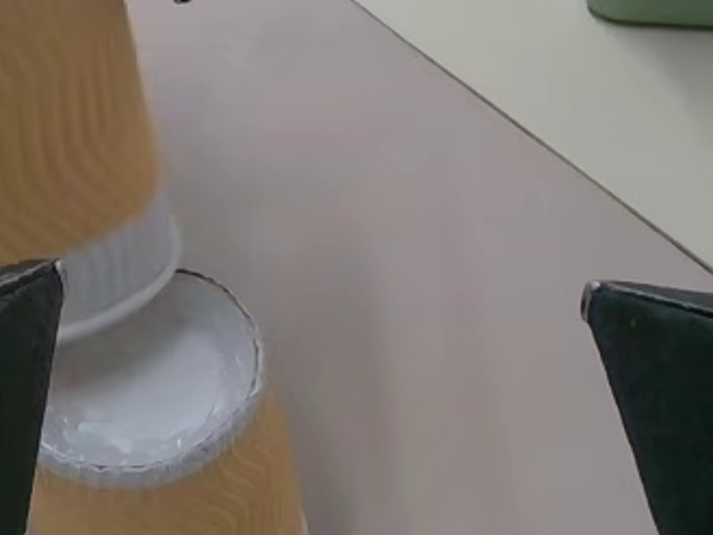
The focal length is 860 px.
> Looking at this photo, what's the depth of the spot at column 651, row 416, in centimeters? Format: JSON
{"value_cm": 9.4}
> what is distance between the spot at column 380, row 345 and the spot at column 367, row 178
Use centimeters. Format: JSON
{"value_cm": 8.8}
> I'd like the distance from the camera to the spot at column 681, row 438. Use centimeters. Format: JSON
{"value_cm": 8.7}
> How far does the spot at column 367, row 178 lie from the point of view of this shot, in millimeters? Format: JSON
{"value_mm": 340}
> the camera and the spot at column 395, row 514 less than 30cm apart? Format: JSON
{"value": true}
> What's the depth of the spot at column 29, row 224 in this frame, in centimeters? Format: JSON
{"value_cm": 14.0}
